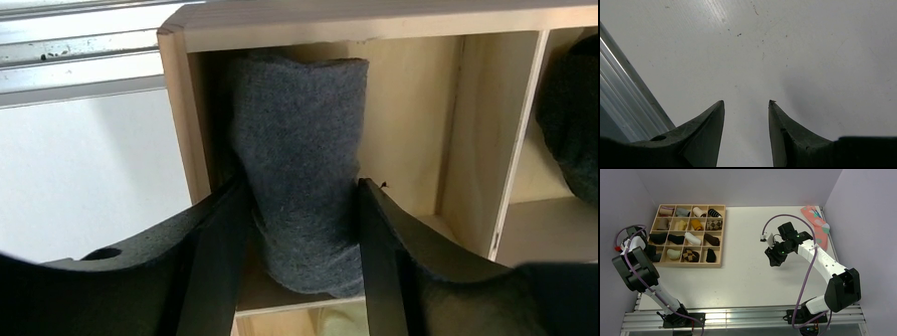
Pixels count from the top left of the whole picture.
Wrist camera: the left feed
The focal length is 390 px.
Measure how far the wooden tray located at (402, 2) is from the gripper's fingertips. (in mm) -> The wooden tray located at (402, 2) is 74 millimeters away.
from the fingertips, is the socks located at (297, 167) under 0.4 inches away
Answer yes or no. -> No.
